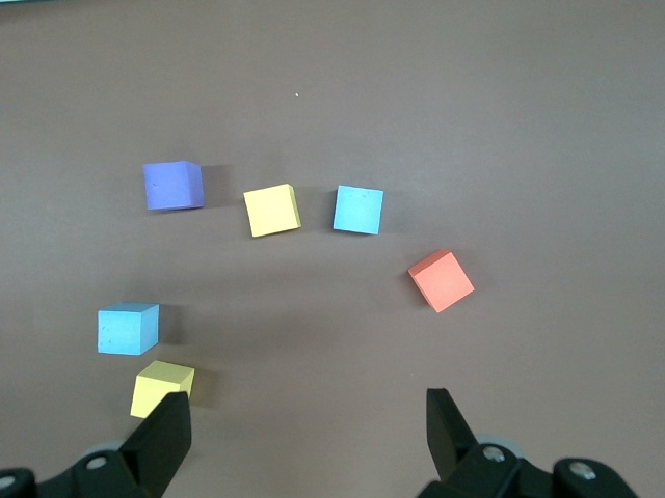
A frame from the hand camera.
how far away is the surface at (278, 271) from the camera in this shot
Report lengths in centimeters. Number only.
60.2

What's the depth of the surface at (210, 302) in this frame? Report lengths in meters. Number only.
0.606

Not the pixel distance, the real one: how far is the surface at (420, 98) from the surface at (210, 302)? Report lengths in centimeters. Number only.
43.3

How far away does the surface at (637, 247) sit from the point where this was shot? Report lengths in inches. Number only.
23.4

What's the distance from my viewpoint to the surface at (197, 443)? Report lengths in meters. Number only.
0.625

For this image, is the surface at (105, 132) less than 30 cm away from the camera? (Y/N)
N.

